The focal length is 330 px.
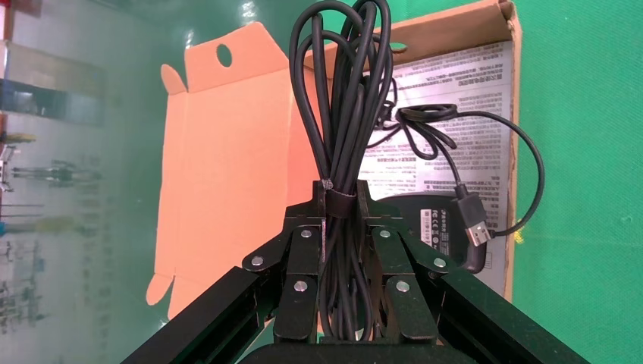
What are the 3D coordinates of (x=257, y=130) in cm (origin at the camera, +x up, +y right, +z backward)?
(5.2, -6.1, -30.9)

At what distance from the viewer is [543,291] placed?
208mm

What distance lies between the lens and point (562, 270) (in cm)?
20.2

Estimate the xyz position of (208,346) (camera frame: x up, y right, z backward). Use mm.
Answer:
(-44, -31, -89)

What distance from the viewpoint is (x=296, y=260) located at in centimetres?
10.8

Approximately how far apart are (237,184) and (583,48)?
284 mm

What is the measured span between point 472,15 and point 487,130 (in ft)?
0.245

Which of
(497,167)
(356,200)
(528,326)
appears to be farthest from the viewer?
(497,167)

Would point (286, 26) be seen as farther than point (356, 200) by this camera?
Yes

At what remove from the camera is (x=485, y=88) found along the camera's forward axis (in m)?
0.225

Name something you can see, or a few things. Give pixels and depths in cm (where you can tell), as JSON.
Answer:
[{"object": "mouse", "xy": [414, 216], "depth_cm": 24.0}, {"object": "data cable", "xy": [340, 114]}, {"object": "printed sheet", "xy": [454, 83], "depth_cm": 23.7}]

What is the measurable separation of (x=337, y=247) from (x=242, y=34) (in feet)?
0.811

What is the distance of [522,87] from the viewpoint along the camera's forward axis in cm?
21.7

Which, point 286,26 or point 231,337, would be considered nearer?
point 231,337

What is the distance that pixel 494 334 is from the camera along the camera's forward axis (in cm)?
8.7

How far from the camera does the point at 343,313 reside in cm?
15.7

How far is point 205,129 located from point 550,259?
332mm

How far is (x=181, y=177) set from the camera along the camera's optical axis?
15.31 inches
